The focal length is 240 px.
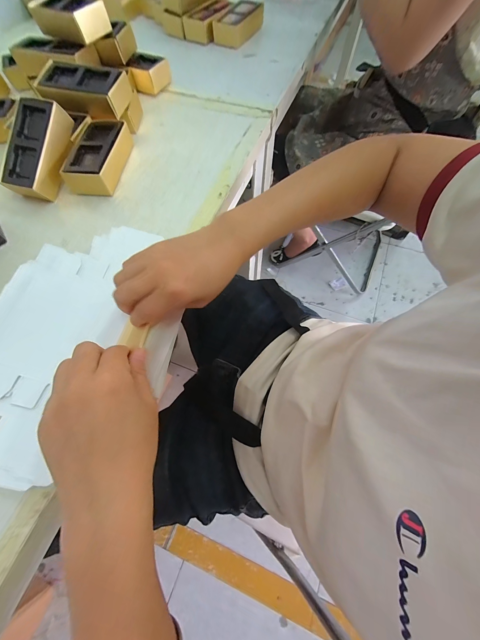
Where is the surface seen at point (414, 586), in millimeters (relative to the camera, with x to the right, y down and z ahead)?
(90, 137, 125)

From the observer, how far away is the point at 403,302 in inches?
41.36

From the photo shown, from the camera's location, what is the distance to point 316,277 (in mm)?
1098

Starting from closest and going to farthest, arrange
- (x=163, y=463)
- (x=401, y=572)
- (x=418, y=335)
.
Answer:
1. (x=401, y=572)
2. (x=418, y=335)
3. (x=163, y=463)

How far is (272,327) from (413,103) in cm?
61.2

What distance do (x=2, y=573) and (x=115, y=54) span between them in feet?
2.160

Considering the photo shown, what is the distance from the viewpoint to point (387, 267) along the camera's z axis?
111.4 centimetres

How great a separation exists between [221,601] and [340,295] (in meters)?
1.127

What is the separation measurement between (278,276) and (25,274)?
945mm

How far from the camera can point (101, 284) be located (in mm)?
260

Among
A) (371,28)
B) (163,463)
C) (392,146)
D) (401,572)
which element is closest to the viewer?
(401,572)

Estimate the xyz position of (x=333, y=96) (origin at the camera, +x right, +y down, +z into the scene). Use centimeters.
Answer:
(27.4, -65.6, 71.3)

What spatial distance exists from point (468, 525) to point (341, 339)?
19.3 cm

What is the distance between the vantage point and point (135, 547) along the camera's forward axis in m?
0.140

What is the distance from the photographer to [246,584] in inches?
27.60

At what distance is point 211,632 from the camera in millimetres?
681

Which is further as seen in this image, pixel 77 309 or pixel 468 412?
pixel 77 309

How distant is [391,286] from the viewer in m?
1.089

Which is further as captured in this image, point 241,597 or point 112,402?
point 241,597

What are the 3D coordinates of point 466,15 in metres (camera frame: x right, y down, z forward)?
(0.371, -0.500, 0.401)

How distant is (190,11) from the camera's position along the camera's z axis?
482 mm

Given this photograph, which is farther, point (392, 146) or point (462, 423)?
point (392, 146)

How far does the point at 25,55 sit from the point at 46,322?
1.462ft
